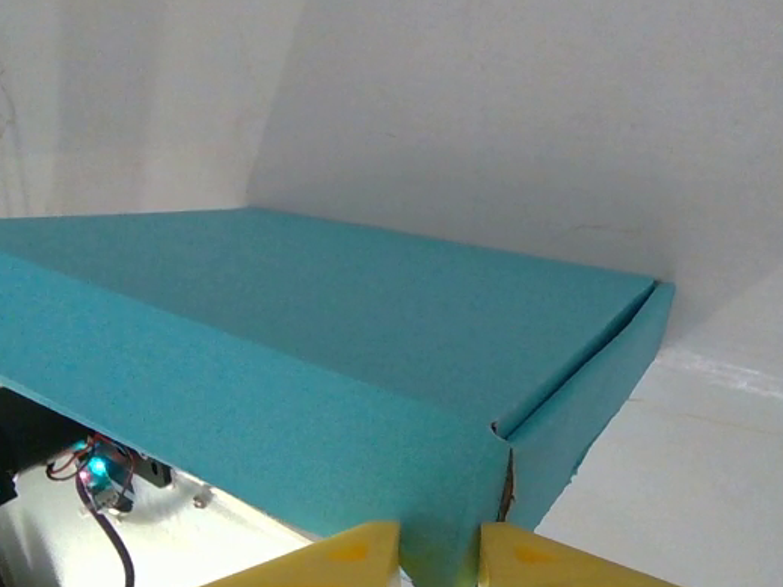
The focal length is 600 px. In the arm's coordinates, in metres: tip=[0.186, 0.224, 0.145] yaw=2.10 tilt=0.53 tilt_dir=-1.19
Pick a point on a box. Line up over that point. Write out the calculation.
Box: pixel (332, 323)
Spot straight below the gripper: (443, 549)
Error right in the image ≈ -0.043 m
Error up in the image ≈ 0.022 m
Image right, in the arm's axes = (cos(yaw), sin(yaw)) = (cos(2.10), sin(2.10)) = (-0.505, 0.863)
Image up, in the arm's axes = (-sin(yaw), cos(yaw)) = (-0.863, -0.505)
Move = error right × image right + error up × image up = -0.043 × (-0.505, 0.863) + 0.022 × (-0.863, -0.505) = (0.003, -0.048) m
Goal = tip + move = (0.186, 0.224) + (0.003, -0.048) = (0.189, 0.176) m
Distance to move = √(0.003² + (-0.048)²) = 0.048 m
Lined up before the move (within 0.02 m)? 0.048 ≥ 0.02, so no
